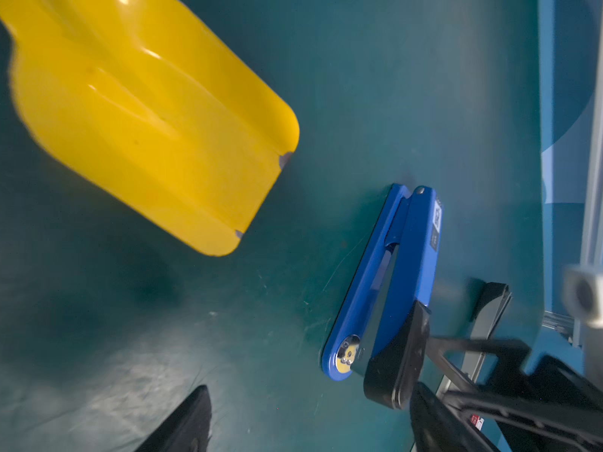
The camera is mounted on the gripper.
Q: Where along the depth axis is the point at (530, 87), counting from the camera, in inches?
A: 14.1 in
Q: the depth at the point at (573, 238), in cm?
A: 51.6 cm
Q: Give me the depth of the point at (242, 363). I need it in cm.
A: 14.1 cm
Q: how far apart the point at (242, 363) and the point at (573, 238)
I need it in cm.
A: 71.7 cm
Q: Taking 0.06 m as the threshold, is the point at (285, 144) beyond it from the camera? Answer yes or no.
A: yes
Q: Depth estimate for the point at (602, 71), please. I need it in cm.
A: 34.8 cm
